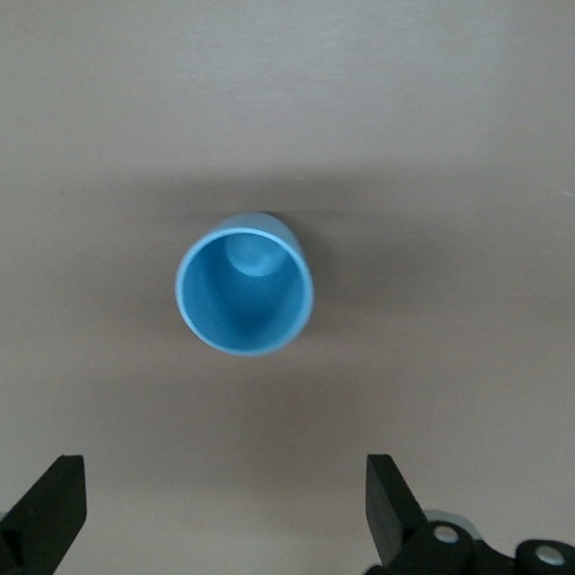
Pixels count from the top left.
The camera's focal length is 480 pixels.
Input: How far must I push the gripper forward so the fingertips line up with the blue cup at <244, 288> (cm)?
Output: ~21.4 centimetres
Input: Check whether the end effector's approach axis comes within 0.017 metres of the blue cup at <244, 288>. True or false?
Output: False
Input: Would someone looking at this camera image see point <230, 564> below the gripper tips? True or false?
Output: True
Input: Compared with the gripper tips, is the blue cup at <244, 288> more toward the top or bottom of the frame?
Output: Top
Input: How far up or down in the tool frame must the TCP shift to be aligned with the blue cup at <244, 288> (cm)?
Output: Up: 4.1 centimetres
